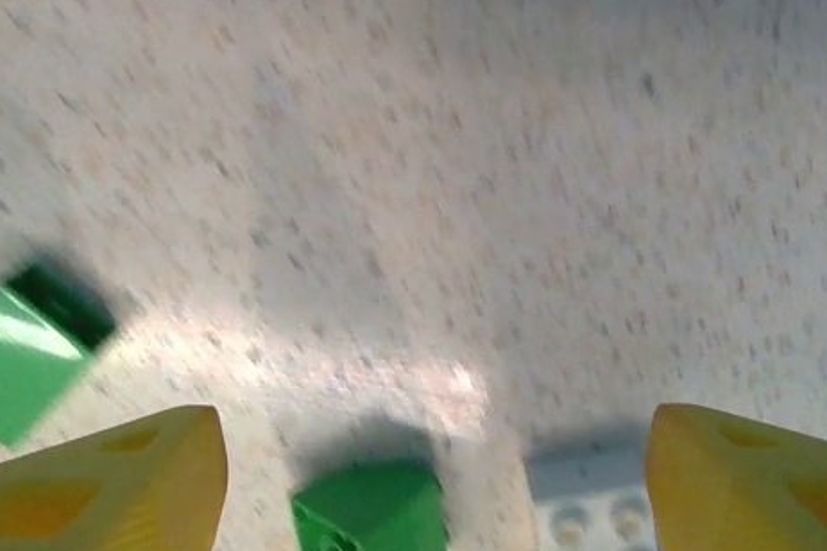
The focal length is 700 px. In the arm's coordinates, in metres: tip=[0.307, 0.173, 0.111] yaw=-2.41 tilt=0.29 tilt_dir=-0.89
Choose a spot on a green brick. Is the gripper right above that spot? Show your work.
Green brick: pixel (373, 534)
Where the gripper would land: (428, 247)
Error right in the picture ≈ -0.015 m
Error up in the picture ≈ -0.067 m
Picture right, in the arm's axes = (cos(yaw), sin(yaw)) = (cos(-2.41), sin(-2.41)) = (-0.744, -0.668)
Picture up, in the arm's axes = (-sin(yaw), cos(yaw)) = (0.668, -0.744)
Move = error right * picture right + error up * picture up = -0.015 * (-0.744, -0.668) + (-0.067) * (0.668, -0.744) = (-0.034, 0.060) m
Target = tip + move = (0.307, 0.173) + (-0.034, 0.060) = (0.273, 0.233) m
Length of the move = sqrt((-0.034)^2 + 0.060^2) = 0.069 m
Lined up (within 0.02 m)? 0.069 >= 0.02, so no
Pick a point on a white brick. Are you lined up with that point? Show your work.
White brick: pixel (602, 546)
Where the gripper would land: (428, 247)
Error right in the picture ≈ 0.045 m
Error up in the picture ≈ -0.080 m
Picture right, in the arm's axes = (cos(yaw), sin(yaw)) = (cos(-2.41), sin(-2.41)) = (-0.744, -0.668)
Picture up, in the arm's axes = (-sin(yaw), cos(yaw)) = (0.668, -0.744)
Move = error right * picture right + error up * picture up = 0.045 * (-0.744, -0.668) + (-0.080) * (0.668, -0.744) = (-0.087, 0.029) m
Target = tip + move = (0.307, 0.173) + (-0.087, 0.029) = (0.220, 0.202) m
Length of the move = sqrt((-0.087)^2 + 0.029^2) = 0.092 m
Lined up (within 0.02 m)? 0.092 >= 0.02, so no
